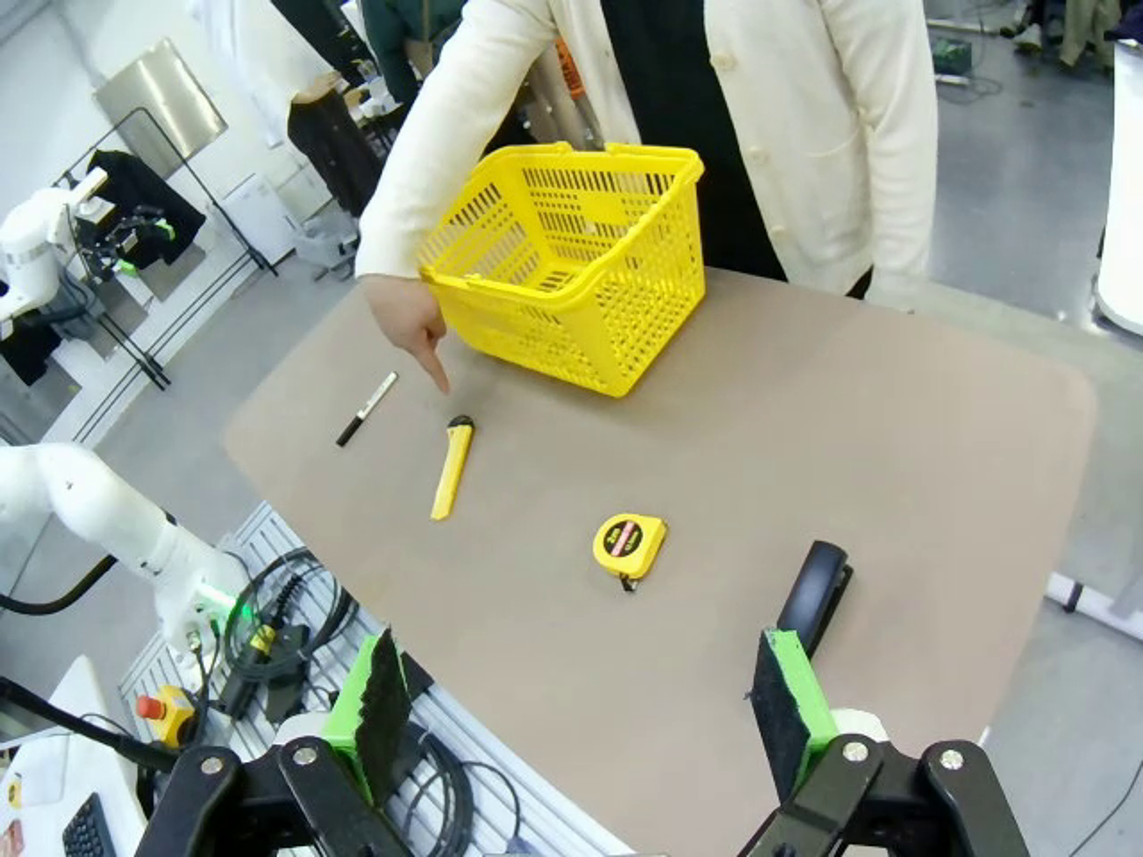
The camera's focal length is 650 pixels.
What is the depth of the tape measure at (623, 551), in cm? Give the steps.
True span: about 5.9 cm
Edge pixels: (612, 573), (641, 516)
Span in the image = sqrt((641 - 612)^2 + (573 - 516)^2) = 64 px
Distance = focal length * true span / span in the image = 650 * 5.9 / 64 = 59.9 cm
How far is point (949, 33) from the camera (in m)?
2.442
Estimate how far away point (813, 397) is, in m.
0.620
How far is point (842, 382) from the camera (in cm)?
61.0
